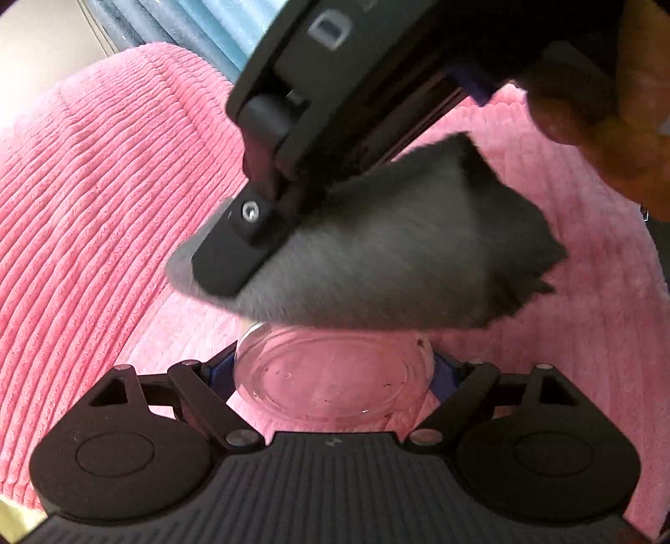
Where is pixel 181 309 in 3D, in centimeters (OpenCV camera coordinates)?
(-18.4, 4.3, 34.2)

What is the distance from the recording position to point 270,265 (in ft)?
0.295

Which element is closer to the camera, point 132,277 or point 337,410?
point 337,410

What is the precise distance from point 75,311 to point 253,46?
641 mm

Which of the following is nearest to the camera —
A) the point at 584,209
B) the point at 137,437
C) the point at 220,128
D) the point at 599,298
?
the point at 137,437

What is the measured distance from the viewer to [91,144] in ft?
1.120

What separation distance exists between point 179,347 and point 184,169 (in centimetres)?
34.8

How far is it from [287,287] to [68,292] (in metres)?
0.390

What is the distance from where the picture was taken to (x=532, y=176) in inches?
7.30

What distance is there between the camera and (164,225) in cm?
43.6

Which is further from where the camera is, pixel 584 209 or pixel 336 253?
pixel 584 209

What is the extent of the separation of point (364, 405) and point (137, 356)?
13.11 inches

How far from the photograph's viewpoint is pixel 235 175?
576 millimetres

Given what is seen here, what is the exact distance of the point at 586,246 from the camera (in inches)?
4.98

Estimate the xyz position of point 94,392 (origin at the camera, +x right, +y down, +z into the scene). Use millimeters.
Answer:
(-72, 36, 68)

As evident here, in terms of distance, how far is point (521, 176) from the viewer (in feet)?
0.633

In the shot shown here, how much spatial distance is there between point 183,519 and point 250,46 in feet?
2.576

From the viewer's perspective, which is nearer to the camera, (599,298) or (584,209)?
(599,298)

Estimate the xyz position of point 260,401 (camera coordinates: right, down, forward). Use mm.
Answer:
(-29, 50, 113)

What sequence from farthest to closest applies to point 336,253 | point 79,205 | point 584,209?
point 79,205 > point 584,209 > point 336,253

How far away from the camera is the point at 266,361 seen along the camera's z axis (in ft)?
0.349

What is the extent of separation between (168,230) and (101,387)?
43.1 cm

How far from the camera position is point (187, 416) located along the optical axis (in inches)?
3.04
